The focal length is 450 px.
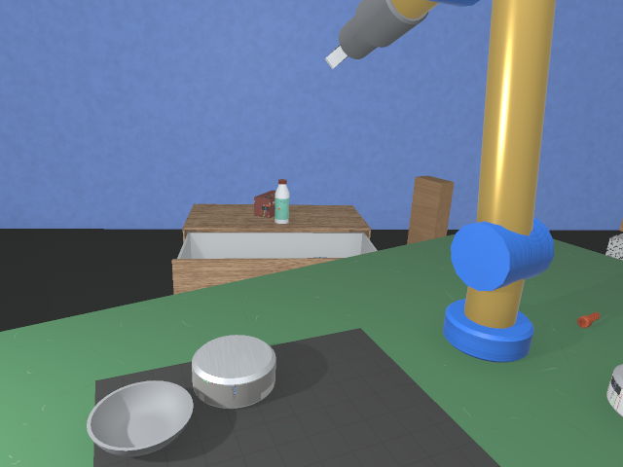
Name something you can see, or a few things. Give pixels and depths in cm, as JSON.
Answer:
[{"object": "can", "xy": [234, 372], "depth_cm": 43.2}, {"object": "bowl", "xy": [140, 417], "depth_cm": 41.2}]

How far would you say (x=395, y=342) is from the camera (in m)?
0.560

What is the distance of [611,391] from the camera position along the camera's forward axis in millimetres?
460

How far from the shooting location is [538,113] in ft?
1.555

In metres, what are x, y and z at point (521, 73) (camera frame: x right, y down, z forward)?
(0.216, -0.165, 0.461)

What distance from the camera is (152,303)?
63.0 cm

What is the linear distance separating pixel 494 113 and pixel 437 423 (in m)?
0.327

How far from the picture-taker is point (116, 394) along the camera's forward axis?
1.355ft

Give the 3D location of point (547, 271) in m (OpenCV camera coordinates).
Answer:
(0.424, 0.069, 0.805)

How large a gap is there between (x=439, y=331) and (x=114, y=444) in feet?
1.313

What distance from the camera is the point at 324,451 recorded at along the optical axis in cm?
38.9

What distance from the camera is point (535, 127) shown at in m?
0.477

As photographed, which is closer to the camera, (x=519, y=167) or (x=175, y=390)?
(x=175, y=390)

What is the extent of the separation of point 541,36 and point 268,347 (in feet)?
1.396

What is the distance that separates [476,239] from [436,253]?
14.29 inches

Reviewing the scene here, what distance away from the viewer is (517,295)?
0.526 metres

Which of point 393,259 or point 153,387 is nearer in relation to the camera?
point 153,387

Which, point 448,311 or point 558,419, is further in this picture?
point 448,311
